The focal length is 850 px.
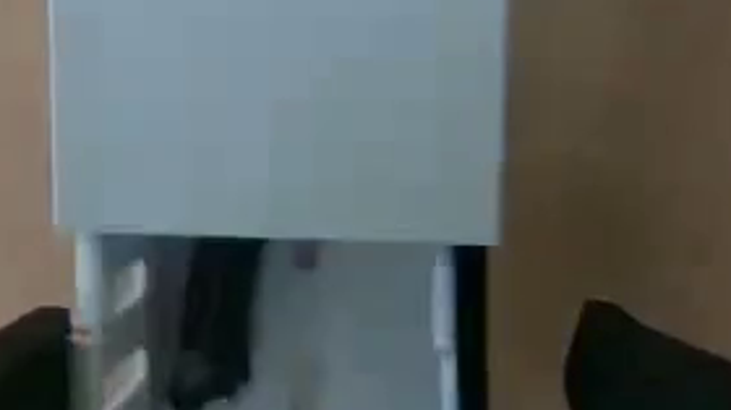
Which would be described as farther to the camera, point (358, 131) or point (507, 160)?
point (507, 160)

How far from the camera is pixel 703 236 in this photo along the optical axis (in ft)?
0.449

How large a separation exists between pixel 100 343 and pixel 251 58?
0.038 m

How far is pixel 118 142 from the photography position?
88 millimetres

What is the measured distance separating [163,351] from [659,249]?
0.077 meters

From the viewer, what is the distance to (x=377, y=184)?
0.088 meters

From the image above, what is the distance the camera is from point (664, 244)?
137 mm

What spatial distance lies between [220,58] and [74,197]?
0.072 feet

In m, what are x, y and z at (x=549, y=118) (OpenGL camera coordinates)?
(0.028, 0.013, -0.136)

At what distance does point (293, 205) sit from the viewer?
0.089 meters

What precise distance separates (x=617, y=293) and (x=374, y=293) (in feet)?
0.136

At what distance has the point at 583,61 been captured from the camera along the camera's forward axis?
5.29 inches

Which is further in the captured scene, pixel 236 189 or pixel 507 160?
pixel 507 160

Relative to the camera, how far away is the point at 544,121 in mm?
136

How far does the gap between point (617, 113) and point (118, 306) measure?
0.264 ft

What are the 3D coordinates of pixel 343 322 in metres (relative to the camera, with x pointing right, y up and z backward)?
(-0.004, -0.017, -0.122)

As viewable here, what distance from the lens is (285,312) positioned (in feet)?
0.396

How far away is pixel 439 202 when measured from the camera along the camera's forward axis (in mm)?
88

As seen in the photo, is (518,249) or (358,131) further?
(518,249)

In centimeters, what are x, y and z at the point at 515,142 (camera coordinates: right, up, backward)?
(2.3, 1.0, -13.6)
